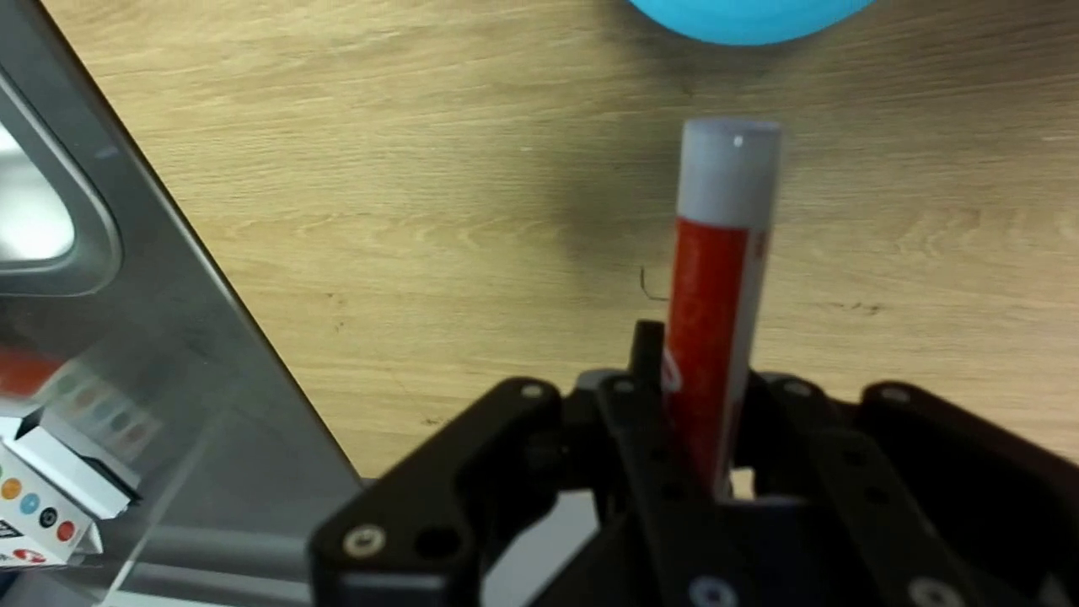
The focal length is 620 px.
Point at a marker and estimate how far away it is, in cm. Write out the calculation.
Location: (716, 278)
Opposite edges: (669, 301), (757, 311)
Span in the image = √((757 − 669)² + (311 − 301)²) = 89 px
True span ≈ 1.7 cm
Distance = focal length × true span / span in the image = 620 × 1.7 / 89 = 11.8 cm
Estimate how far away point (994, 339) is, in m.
0.352
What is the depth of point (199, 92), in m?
0.313
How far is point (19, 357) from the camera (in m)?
0.534
